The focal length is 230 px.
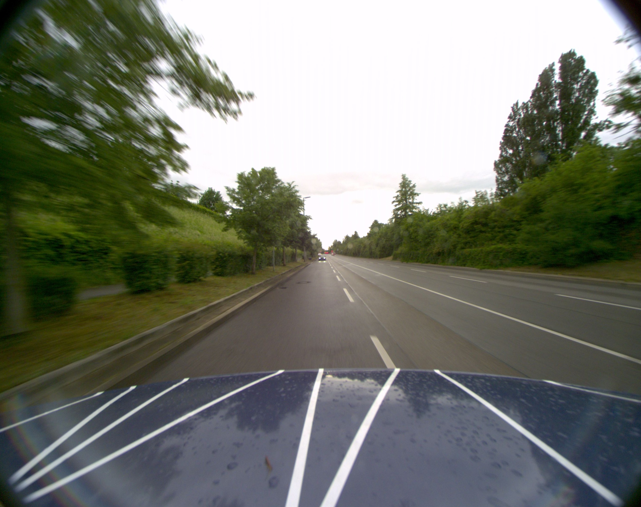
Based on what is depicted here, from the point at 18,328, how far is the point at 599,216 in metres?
19.3

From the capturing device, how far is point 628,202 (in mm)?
10254

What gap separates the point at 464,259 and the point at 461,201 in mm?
6379

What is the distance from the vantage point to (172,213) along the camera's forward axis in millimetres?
4169

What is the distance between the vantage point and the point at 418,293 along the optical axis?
365 inches

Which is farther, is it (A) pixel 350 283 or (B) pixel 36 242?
(A) pixel 350 283

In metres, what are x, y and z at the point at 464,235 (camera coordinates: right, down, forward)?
(12.16, -1.72, 19.24)

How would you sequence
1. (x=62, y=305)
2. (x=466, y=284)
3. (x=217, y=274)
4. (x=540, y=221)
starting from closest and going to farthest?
(x=62, y=305) → (x=217, y=274) → (x=466, y=284) → (x=540, y=221)

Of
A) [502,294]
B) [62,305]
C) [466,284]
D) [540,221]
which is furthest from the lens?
[540,221]

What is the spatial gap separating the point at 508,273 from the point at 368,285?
9.22 m

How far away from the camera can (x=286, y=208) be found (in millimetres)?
11916

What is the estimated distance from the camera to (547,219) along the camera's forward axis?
11.8m

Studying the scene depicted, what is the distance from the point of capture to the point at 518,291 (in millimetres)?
8999

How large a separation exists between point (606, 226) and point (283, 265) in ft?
70.2

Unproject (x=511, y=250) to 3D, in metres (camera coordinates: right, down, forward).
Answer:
(12.02, -0.35, 14.29)

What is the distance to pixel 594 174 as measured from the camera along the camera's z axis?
1375 cm

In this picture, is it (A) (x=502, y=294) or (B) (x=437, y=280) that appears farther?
(B) (x=437, y=280)

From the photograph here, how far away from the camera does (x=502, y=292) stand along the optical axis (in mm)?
8842

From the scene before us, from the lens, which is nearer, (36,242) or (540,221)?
(36,242)

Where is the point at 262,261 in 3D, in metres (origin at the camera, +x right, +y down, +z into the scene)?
(-4.35, 0.38, 16.57)

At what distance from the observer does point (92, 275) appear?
297 inches

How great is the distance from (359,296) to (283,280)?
6380 millimetres

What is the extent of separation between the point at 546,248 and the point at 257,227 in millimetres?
15298
